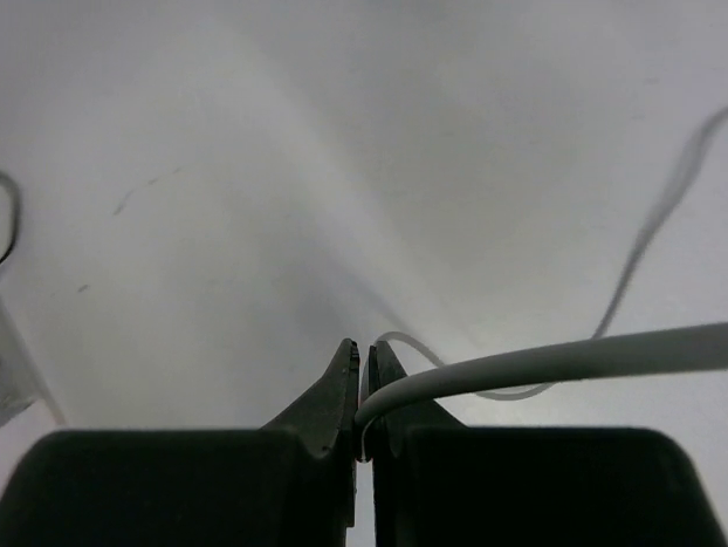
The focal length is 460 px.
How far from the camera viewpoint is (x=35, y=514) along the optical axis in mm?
30

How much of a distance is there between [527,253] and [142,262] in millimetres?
274

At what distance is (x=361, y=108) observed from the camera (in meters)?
0.337

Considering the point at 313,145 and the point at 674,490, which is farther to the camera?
the point at 313,145

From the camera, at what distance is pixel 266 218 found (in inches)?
13.07

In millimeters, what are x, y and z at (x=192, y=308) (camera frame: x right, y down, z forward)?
(-122, 25, 327)

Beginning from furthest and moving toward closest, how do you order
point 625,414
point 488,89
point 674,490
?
point 488,89 → point 625,414 → point 674,490

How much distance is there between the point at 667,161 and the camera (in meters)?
0.305

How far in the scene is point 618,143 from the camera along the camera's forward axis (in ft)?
1.019

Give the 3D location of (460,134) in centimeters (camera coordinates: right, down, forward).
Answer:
(6.8, -9.8, 32.5)

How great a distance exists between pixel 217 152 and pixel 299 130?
0.064 m

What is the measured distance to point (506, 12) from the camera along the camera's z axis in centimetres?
33.5

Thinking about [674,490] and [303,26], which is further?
[303,26]

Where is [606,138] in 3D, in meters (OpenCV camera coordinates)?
(0.167, -0.092, 0.312)

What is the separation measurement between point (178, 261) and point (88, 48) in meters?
0.199

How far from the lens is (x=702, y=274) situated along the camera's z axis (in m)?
0.291

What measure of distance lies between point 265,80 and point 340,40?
0.210ft

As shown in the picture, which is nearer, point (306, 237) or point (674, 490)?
point (674, 490)

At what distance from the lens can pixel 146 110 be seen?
35.8cm

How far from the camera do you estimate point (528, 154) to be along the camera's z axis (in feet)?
1.039

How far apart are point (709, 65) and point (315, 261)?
303 mm

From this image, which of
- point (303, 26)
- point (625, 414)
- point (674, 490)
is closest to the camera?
point (674, 490)

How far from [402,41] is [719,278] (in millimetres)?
271
